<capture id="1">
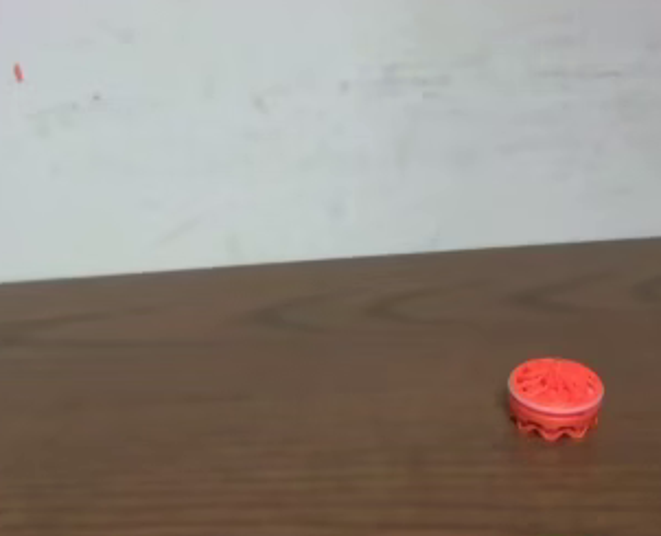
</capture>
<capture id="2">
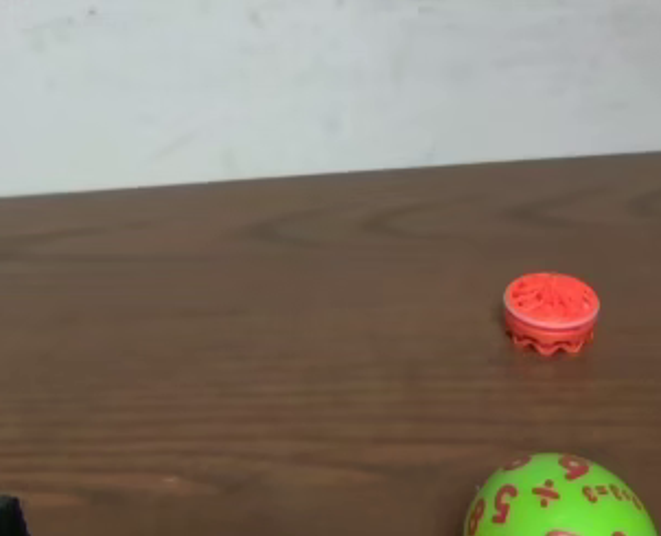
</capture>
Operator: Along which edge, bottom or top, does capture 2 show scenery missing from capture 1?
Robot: bottom
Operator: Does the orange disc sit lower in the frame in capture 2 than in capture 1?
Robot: no
